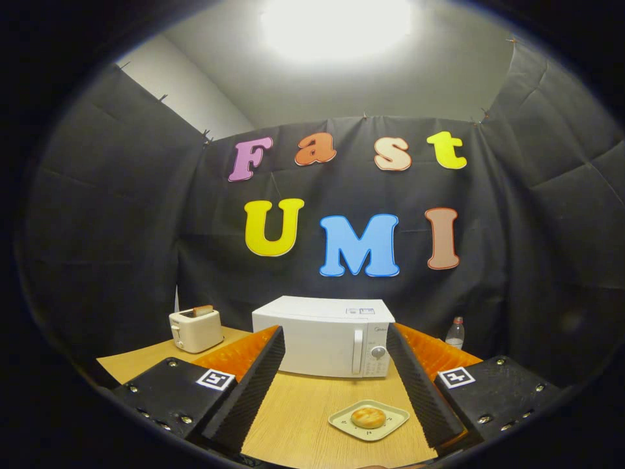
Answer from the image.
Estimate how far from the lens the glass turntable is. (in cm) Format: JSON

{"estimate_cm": null}

In the actual world, the shut microwave at pixel column 324, row 339 is how far from pixel column 471, row 338 (cm)? Format: JSON

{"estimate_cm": 67.1}

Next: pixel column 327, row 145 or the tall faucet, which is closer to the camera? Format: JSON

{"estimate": null}

how far pixel column 392, row 243 from pixel column 361, row 260
(in cm) Format: JSON

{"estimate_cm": 15.2}

Along the viewing direction, how far away is pixel column 325, row 106 (cm)? Format: JSON

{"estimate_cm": 203.6}

